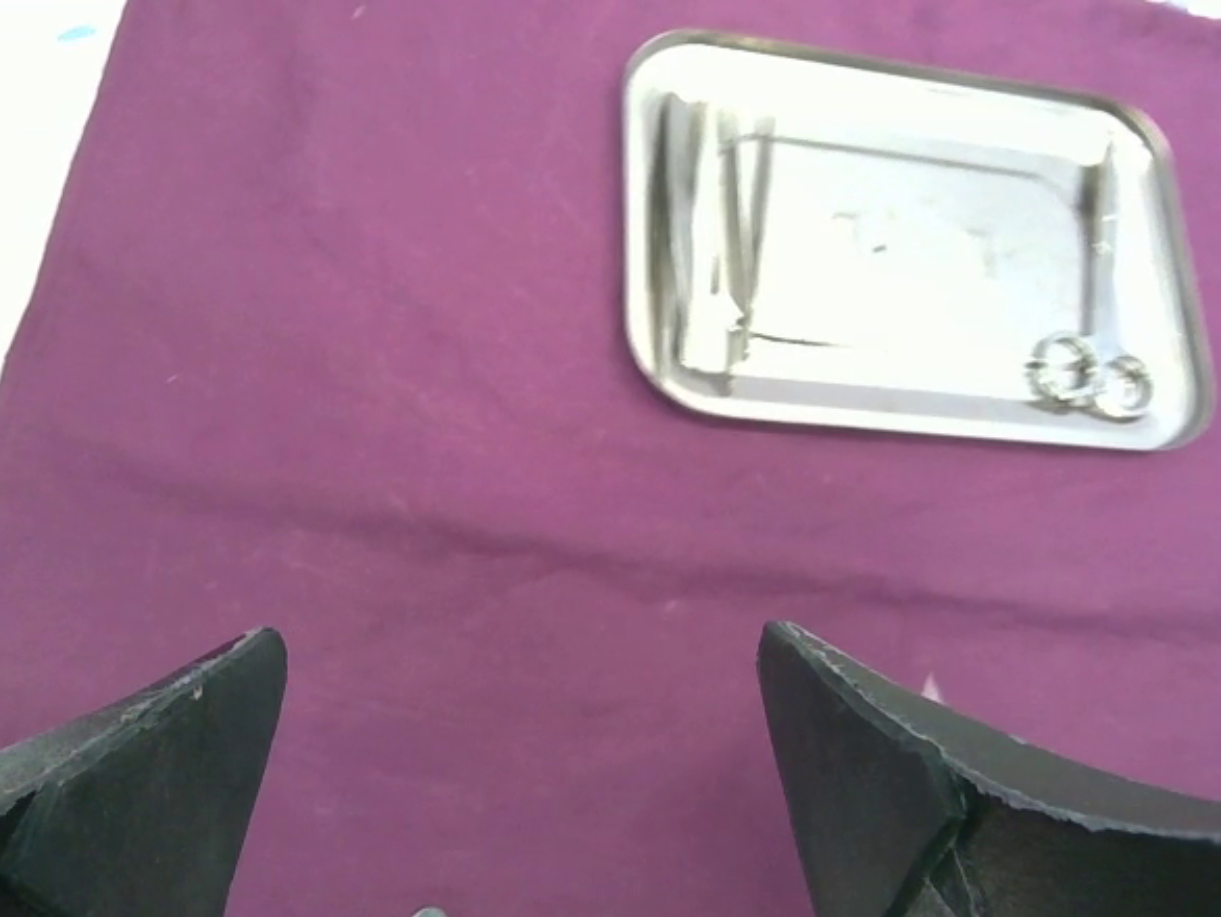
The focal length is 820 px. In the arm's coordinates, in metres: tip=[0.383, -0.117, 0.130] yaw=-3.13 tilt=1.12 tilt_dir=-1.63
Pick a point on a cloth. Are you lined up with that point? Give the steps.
Cloth: pixel (326, 397)
Spot straight below the gripper: (483, 679)
Offset right in the image ≈ -0.054 m
Offset up in the image ≈ 0.092 m
Image right, in the arm's axes = (cos(yaw), sin(yaw)) = (cos(-3.13), sin(-3.13)) = (-1.000, -0.012)
Image up, in the arm's axes = (-sin(yaw), cos(yaw)) = (0.012, -1.000)
Move = offset right × image right + offset up × image up = -0.054 × (-1.000, -0.012) + 0.092 × (0.012, -1.000) = (0.055, -0.091) m
Target = tip + move = (0.383, -0.117) + (0.055, -0.091) = (0.438, -0.208) m
Length of the move = √(0.055² + (-0.091)²) = 0.106 m
Lined up (within 0.02 m)? 0.106 ≥ 0.02, so no
